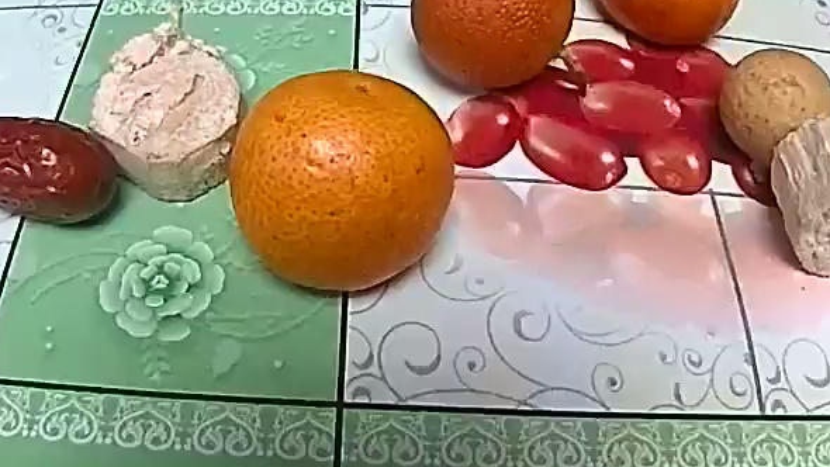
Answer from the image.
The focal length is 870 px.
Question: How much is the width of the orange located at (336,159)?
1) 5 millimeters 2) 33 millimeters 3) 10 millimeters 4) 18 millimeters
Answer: 2

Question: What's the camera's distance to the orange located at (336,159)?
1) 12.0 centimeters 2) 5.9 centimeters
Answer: 1

